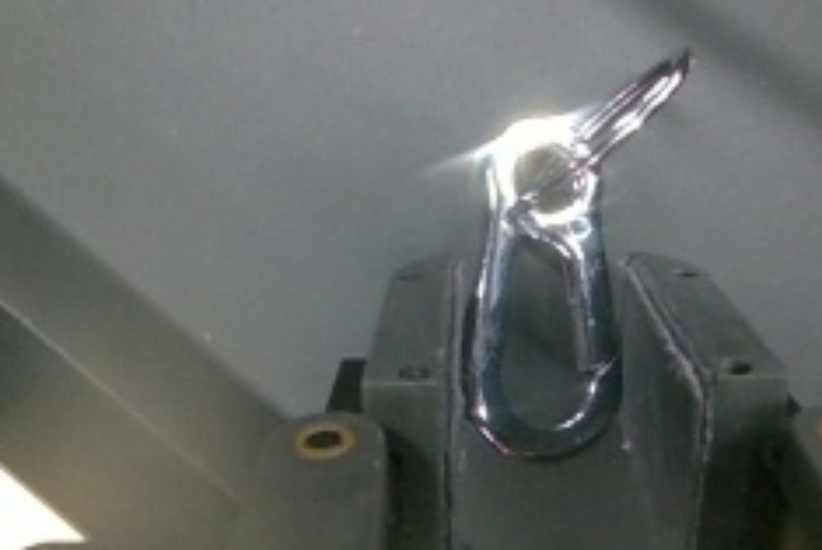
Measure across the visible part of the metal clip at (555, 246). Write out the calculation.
Real size ≈ 5.3 cm
Endpoints: (512, 454), (584, 111)
Size in pixels = √((584 − 512)² + (454 − 111)²) = 350 px
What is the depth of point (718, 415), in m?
0.075
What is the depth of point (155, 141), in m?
0.125
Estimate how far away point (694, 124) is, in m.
0.121
